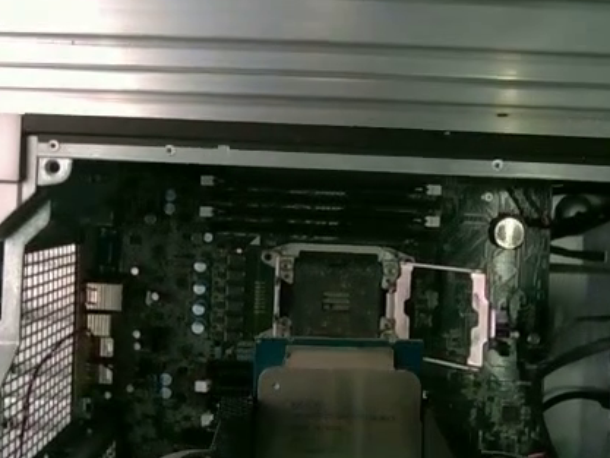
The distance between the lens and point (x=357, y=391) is 152 mm.
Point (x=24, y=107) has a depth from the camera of 413 mm.
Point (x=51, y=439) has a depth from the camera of 335 mm.
